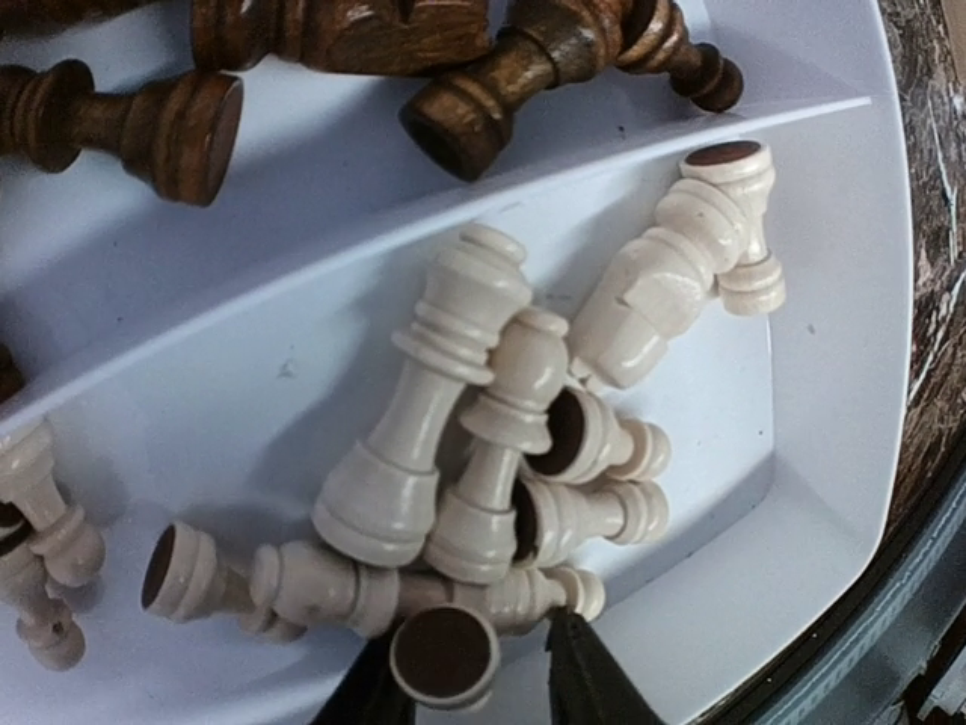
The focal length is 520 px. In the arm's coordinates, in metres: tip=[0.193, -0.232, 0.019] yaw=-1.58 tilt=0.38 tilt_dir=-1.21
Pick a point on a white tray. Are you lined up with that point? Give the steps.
White tray: at (815, 453)
Where the gripper would land: (470, 619)
Error right in the picture ~ 0.084 m
Error up in the picture ~ 0.027 m
Picture right, in the arm's axes = (cos(yaw), sin(yaw)) = (cos(-1.58), sin(-1.58)) = (-0.009, -1.000)
Picture up, in the arm's axes = (-sin(yaw), cos(yaw)) = (1.000, -0.009)
Move = error right * picture right + error up * picture up = 0.084 * (-0.009, -1.000) + 0.027 * (1.000, -0.009) = (0.026, -0.084) m
Target = tip + move = (0.193, -0.232) + (0.026, -0.084) = (0.219, -0.316) m
Distance to move = sqrt(0.026**2 + (-0.084)**2) = 0.088 m
Lined up (within 0.02 m)? 0.088 >= 0.02, so no
